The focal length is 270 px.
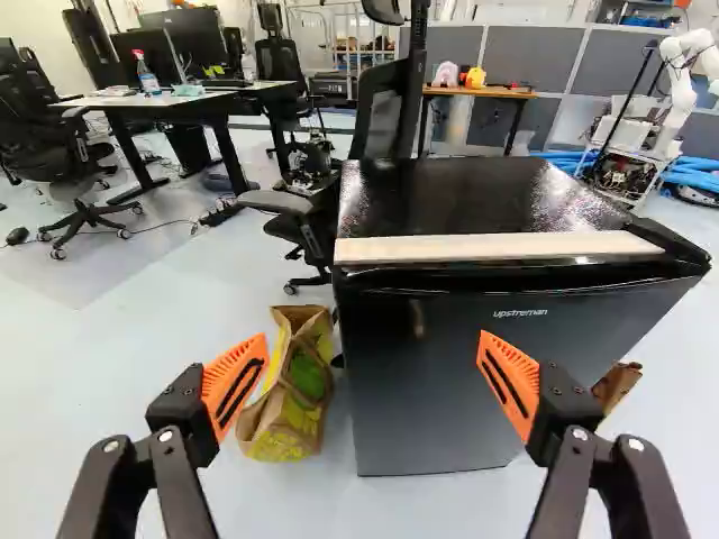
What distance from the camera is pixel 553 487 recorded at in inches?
3.37

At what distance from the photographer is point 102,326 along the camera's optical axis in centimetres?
122.4

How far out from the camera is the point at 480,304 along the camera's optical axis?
12.68 inches

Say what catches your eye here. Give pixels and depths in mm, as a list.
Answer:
- squat black box-shaped fridge (449, 382): 444 mm
- pale flat strip (482, 247): 333 mm

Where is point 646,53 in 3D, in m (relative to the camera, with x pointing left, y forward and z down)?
(-1.783, 1.624, -1.482)

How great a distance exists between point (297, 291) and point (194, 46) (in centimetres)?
165.0

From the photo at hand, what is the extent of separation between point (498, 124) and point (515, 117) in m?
0.28

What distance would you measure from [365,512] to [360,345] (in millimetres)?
655

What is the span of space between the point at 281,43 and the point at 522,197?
2.58 meters

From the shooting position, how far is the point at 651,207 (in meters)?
2.08

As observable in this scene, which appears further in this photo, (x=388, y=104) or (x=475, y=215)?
(x=388, y=104)

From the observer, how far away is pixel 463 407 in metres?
0.51

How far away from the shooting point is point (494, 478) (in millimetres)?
783

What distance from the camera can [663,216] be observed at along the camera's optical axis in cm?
197.5

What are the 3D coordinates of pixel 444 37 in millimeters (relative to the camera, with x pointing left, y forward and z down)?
(-670, 2411, -2241)

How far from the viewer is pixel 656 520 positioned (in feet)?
0.24

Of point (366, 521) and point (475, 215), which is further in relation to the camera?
point (366, 521)

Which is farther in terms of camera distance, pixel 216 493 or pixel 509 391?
pixel 216 493
